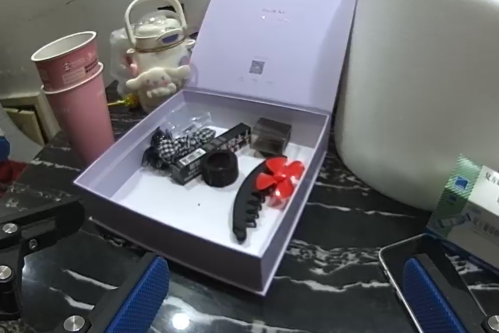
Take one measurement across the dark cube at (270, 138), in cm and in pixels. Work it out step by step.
Physical size ≈ 4.7 cm
Endpoints: (252, 134), (287, 143)
Size in pixels = √((287 − 252)² + (143 − 134)²) = 36 px
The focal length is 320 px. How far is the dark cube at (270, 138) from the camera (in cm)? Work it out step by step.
Distance = focal length × physical size ÷ size in pixels = 320 × 4.7 ÷ 36 = 41.8 cm
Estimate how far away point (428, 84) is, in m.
0.27
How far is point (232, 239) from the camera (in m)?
0.30
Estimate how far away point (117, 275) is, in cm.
26.6
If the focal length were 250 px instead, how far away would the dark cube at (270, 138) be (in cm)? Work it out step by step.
Distance = focal length × physical size ÷ size in pixels = 250 × 4.7 ÷ 36 = 32.6 cm
